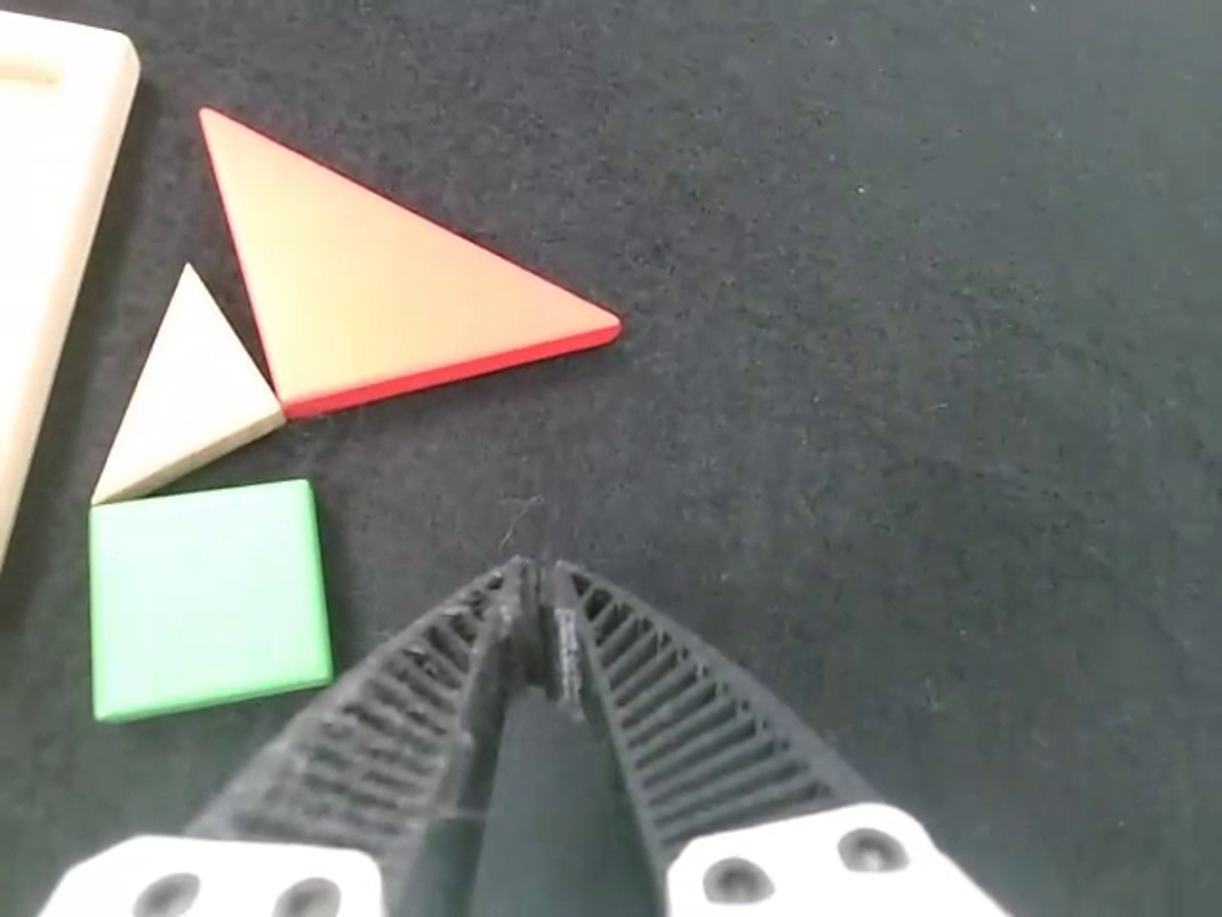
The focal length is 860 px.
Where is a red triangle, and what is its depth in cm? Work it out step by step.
Location: (384, 287)
Opposite edges: (312, 415), (415, 212)
Apparent size = sqrt((415 - 312)^2 + (415 - 212)^2) = 228 px
True size ≈ 4.7 cm
Depth = focal length * true size / apparent size = 860 * 4.7 / 228 = 17.7 cm
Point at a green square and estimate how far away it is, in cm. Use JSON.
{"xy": [207, 598], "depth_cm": 14.2}
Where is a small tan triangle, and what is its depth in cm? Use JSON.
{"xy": [188, 392], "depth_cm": 15.5}
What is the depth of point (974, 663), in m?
0.175
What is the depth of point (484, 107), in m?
0.189
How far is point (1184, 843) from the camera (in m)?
0.174
